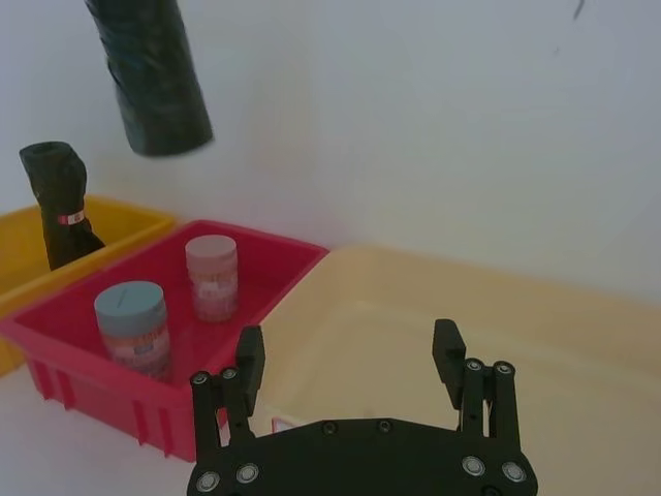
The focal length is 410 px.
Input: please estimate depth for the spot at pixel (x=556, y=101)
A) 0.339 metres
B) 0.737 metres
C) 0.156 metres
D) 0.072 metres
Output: A
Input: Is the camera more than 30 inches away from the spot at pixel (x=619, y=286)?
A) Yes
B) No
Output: B
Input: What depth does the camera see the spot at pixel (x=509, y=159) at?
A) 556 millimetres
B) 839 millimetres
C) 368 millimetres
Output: C
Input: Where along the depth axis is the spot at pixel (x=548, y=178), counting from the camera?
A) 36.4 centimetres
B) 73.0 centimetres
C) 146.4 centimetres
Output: A
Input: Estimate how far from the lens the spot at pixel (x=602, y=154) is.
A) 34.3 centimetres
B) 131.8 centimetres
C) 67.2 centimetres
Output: A
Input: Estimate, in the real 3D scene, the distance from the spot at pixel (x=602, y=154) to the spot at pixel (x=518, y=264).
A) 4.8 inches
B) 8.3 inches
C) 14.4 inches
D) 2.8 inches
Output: A
